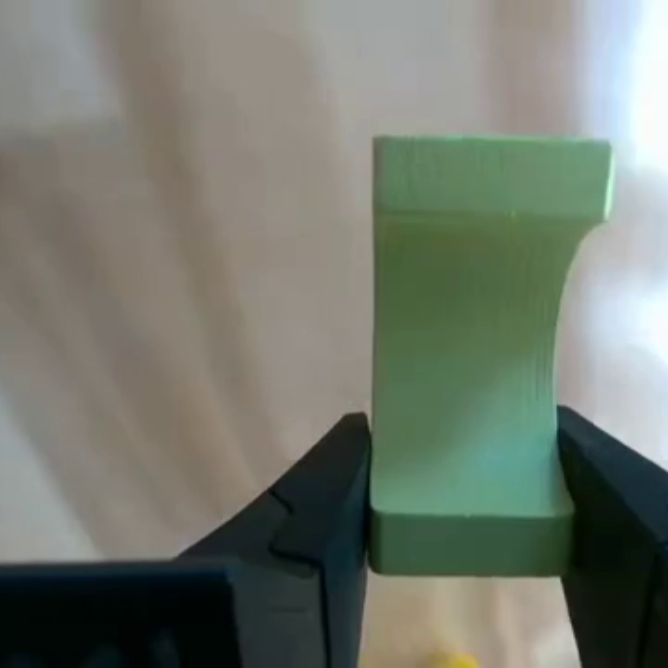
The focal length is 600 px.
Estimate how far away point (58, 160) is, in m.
0.117
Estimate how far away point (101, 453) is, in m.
0.145
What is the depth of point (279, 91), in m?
0.133
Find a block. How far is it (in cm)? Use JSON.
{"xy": [490, 205], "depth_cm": 7.9}
